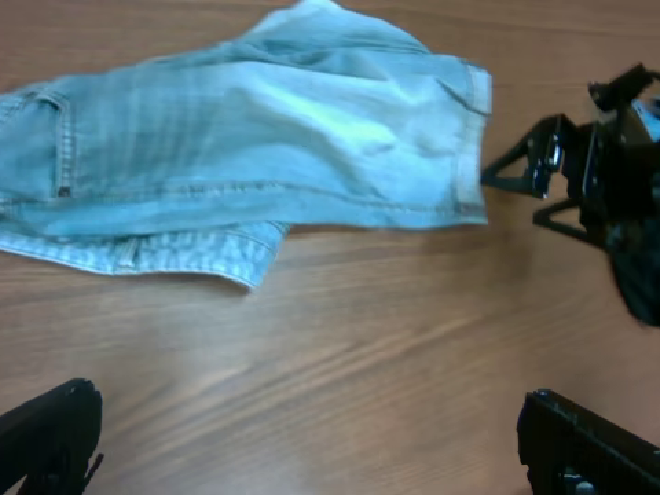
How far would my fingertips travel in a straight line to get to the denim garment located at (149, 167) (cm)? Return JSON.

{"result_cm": 30.5}

